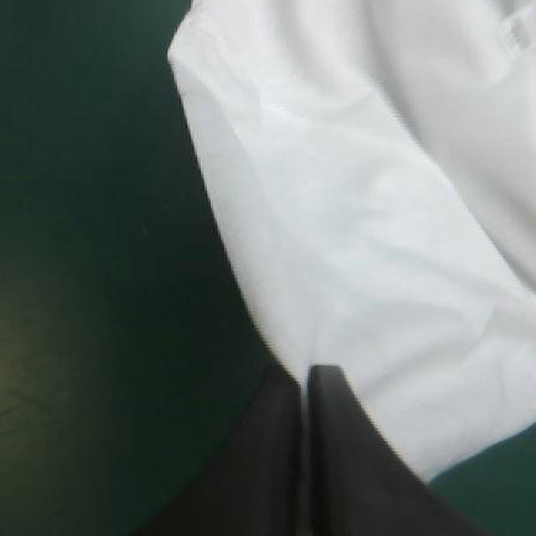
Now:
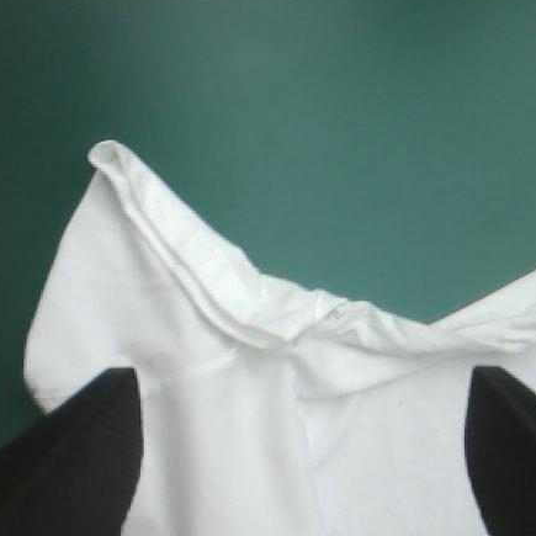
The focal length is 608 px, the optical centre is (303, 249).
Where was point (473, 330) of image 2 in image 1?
out of view
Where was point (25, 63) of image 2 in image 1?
out of view
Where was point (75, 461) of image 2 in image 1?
on the gripper
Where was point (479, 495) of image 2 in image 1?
on the gripper
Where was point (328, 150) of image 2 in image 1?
out of view
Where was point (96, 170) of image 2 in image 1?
out of view
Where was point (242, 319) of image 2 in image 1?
out of view
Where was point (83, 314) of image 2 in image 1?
out of view
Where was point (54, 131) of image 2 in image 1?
out of view
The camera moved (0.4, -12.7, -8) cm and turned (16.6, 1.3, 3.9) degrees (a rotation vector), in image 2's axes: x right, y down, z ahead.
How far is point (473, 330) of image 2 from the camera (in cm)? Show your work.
Match in image 1: out of view, so can't triangulate
Depth: about 37.2 cm
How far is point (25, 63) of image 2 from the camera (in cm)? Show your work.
Match in image 1: out of view, so can't triangulate
Depth: about 39.8 cm
